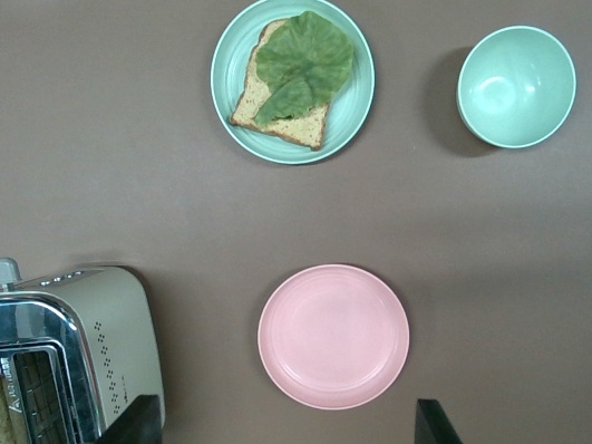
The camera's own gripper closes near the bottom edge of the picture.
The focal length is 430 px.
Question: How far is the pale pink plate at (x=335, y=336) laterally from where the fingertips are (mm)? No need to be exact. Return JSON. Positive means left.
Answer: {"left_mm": -36}

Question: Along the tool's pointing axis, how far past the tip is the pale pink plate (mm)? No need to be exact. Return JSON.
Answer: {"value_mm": 416}

